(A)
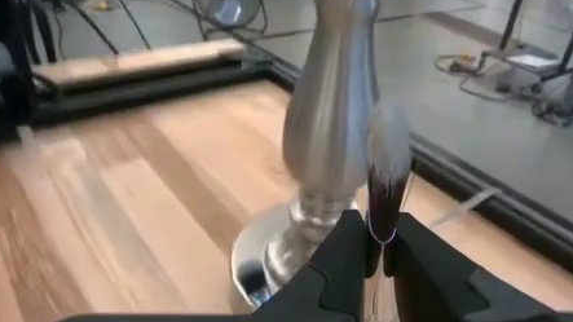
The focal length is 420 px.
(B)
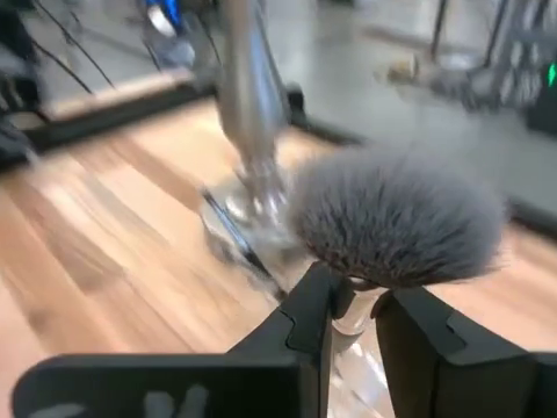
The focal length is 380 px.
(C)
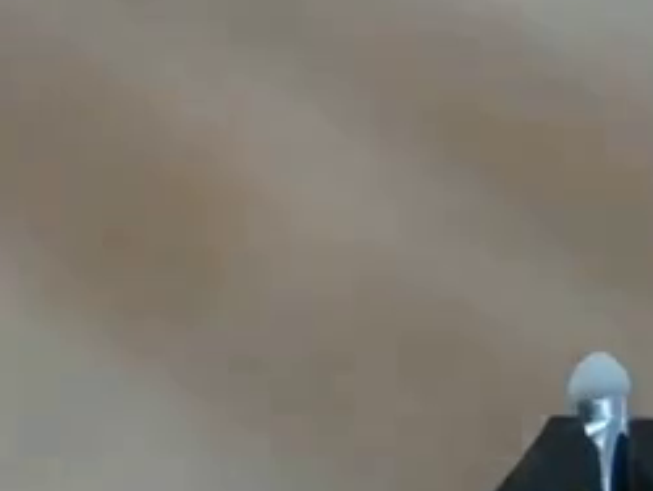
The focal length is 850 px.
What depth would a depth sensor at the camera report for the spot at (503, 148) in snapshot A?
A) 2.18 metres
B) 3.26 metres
A
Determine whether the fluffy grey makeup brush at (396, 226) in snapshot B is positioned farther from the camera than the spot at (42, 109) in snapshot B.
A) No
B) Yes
A
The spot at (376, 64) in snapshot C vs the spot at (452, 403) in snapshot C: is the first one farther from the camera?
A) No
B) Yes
B
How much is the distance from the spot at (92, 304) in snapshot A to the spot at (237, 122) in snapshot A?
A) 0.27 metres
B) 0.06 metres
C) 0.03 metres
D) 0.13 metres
A
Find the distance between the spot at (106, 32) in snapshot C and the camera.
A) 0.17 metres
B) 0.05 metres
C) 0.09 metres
A
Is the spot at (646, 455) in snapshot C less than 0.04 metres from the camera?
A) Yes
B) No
B
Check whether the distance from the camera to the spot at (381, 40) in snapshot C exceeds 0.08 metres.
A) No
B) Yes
B
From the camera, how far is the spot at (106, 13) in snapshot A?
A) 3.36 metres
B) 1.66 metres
A
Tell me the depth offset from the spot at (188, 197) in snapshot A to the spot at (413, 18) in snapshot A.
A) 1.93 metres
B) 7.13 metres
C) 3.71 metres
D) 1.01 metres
C
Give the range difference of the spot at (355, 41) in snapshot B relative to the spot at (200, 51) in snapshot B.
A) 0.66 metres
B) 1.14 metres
A
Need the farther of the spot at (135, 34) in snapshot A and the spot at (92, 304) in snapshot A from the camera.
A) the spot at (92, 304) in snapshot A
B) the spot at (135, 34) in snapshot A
B
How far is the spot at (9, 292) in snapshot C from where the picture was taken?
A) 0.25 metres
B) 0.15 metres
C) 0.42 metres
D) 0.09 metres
B
